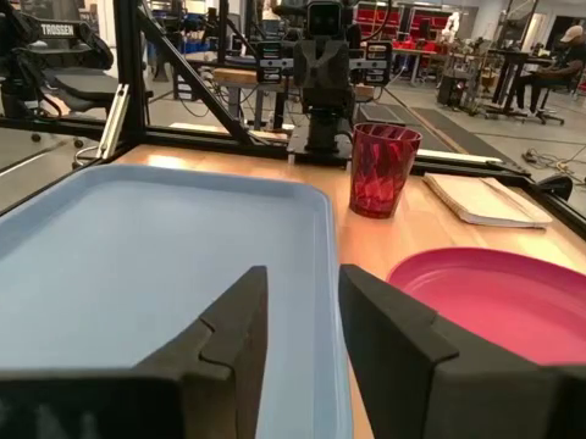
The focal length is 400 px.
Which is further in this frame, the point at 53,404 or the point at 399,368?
the point at 399,368

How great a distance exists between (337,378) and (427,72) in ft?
19.245

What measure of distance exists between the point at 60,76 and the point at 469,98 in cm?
531.4

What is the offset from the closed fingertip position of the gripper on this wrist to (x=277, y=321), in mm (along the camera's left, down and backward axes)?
(18, 68, -228)

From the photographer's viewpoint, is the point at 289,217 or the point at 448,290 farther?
the point at 289,217

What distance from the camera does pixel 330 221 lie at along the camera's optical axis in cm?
46.8

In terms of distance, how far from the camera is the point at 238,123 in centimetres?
73.9

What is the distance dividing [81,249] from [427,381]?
40.8 cm

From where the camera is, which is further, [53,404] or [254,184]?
[254,184]

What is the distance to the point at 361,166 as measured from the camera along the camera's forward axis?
1.742ft

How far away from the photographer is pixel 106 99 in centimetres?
79.6

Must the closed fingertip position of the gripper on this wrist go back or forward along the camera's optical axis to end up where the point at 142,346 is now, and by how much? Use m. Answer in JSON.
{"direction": "forward", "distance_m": 0.181}

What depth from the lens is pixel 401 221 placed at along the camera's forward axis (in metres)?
0.556

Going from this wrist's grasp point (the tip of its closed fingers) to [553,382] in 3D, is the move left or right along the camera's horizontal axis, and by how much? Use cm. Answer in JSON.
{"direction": "right", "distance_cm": 2.0}

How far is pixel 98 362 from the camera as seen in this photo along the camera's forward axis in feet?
0.894

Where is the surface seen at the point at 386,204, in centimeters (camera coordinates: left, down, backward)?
(-12.6, -2.1, -54.6)

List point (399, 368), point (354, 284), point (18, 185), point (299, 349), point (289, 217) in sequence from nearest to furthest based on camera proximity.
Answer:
1. point (399, 368)
2. point (354, 284)
3. point (299, 349)
4. point (289, 217)
5. point (18, 185)

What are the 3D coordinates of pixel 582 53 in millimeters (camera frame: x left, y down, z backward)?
(-3461, -1992, -4866)

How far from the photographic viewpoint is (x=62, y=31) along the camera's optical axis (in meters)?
0.830

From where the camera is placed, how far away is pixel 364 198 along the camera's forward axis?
54.7 centimetres

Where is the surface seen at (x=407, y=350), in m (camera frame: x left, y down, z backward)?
(-0.019, 0.022, -0.067)

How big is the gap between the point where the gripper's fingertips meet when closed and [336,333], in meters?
0.211

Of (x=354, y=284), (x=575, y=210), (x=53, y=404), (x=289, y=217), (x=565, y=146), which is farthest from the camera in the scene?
(x=565, y=146)

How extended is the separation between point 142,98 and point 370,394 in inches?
30.19

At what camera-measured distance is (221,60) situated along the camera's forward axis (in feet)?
7.284

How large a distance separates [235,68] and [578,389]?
2127 millimetres

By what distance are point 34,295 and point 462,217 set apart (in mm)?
537
